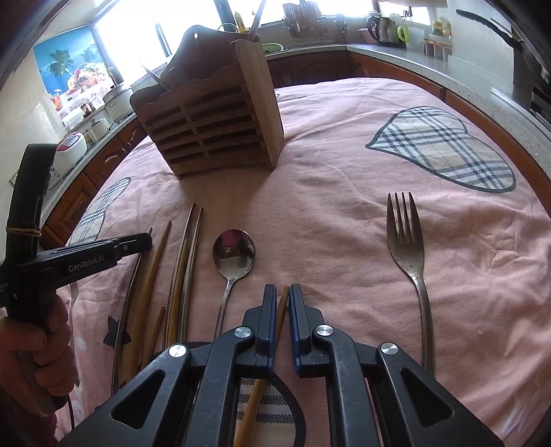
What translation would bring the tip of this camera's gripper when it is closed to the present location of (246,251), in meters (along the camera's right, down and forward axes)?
(-0.023, -0.026, 0.008)

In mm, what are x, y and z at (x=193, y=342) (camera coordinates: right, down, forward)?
(-54, 68, 114)

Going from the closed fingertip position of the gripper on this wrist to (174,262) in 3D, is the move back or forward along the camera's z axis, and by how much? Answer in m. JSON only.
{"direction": "forward", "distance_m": 0.029}

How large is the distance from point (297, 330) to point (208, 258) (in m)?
0.10

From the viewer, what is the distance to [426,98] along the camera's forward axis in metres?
0.24

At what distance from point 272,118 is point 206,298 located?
17.5 cm

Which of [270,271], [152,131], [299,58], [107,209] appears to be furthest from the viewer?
[299,58]

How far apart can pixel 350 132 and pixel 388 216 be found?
13.2cm

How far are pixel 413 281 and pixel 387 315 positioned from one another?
2.6cm

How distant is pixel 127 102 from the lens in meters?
1.02

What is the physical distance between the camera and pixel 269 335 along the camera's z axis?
0.08 meters

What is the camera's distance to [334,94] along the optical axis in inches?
11.93

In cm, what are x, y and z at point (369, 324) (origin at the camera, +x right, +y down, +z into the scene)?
(4.7, 4.7, 9.8)

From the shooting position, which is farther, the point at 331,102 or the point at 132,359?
the point at 331,102

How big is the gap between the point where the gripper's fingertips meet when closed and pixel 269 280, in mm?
11

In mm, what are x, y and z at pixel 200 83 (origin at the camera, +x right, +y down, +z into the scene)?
(-67, -129, 136)

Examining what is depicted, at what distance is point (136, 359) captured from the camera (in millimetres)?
110

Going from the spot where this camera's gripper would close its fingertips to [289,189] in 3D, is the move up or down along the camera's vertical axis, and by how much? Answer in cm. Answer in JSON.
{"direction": "up", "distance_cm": 7.5}

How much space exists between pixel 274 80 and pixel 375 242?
1214mm

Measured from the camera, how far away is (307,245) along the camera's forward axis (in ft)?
0.45

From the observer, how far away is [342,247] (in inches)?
5.16

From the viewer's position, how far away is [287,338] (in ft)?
0.34

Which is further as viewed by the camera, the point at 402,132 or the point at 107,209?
the point at 107,209

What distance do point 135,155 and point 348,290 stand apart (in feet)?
1.71

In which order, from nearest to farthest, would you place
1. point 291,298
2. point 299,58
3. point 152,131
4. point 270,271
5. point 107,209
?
point 291,298, point 270,271, point 152,131, point 107,209, point 299,58

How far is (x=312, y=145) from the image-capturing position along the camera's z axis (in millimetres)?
211

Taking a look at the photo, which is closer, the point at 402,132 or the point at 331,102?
the point at 402,132
